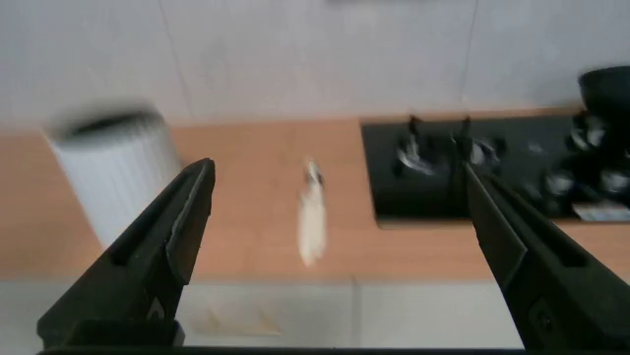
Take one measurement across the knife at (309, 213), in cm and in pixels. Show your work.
True size ≈ 5.0 cm
Endpoints: (299, 213), (325, 213)
Apparent size = 325 − 299 = 26 px
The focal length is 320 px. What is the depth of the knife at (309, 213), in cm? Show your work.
Depth = focal length × true size ÷ apparent size = 320 × 5.0 ÷ 26 = 61.5 cm
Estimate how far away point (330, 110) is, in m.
0.985
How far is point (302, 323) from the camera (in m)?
0.574
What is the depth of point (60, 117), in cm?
101.5
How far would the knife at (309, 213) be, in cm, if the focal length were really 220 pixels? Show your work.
Depth = focal length × true size ÷ apparent size = 220 × 5.0 ÷ 26 = 42.3 cm
